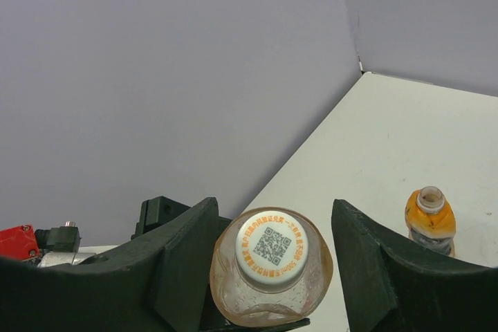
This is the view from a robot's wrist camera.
Prompt: Does moving the orange bottle at (429, 218) a short way to the left in the image take it farther from the printed code at (272, 245)?
Response: No

Prompt: Suppose the camera faces due south. Is the orange bottle at (429, 218) on the east or west side of the printed code at (272, 245)?
Response: West

